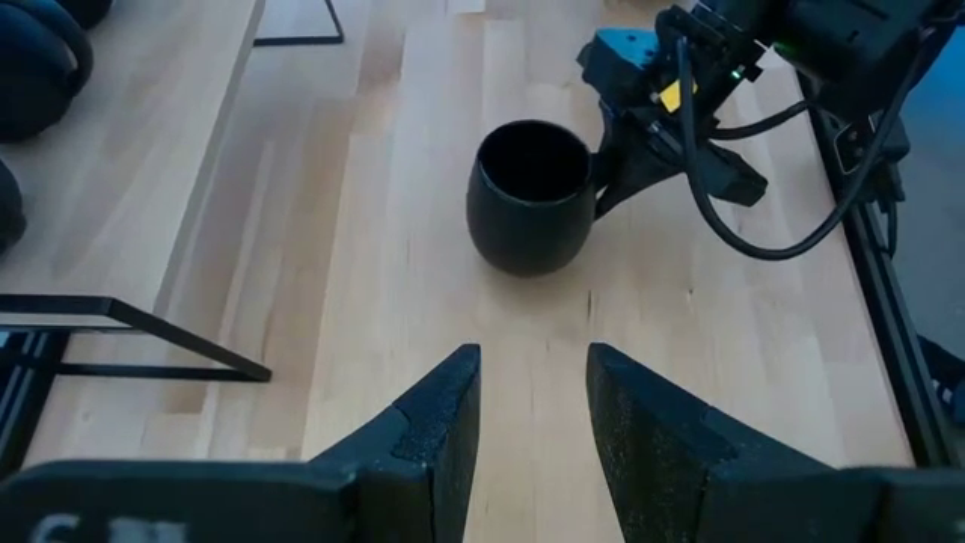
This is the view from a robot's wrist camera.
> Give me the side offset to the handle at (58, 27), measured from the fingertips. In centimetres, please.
For the handle at (58, 27): 28.7 centimetres left.
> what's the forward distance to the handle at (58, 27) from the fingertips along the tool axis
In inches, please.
Approx. 9.8 inches.
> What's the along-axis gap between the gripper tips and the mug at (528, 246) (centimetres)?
The mug at (528, 246) is 25.0 centimetres ahead.
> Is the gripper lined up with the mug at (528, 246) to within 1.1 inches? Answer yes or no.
no
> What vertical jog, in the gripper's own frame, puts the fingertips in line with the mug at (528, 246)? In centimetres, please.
The gripper should go 4.7 centimetres down.
